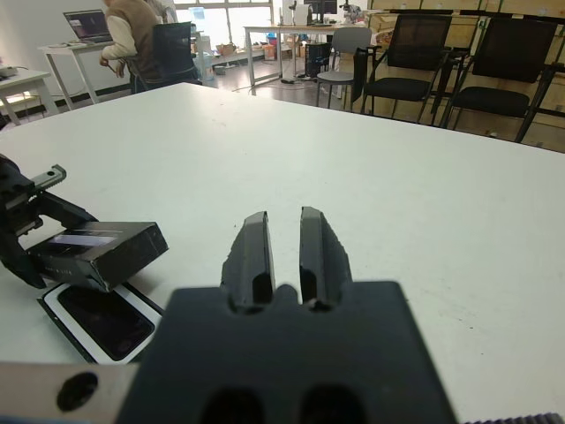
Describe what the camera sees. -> A dark two-jaw gripper points across a big white table in an office-like room, while another dark gripper at the left holds a black box part over an open box with a phone-like item in it.
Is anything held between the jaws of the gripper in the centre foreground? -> No, they're empty.
How much is the distance from the seated person at (x=131, y=35) to the box at (x=57, y=308)? -> 2121 millimeters
Estimate the real-world distance between the surface at (x=350, y=49) and the point at (x=99, y=253). -> 2643 millimeters
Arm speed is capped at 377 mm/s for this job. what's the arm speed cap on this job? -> The arm speed is capped at 377 mm/s.
which one is more distant the seated person at (x=131, y=35) or the surface at (x=97, y=281) -> the seated person at (x=131, y=35)
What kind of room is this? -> An office or lab workspace
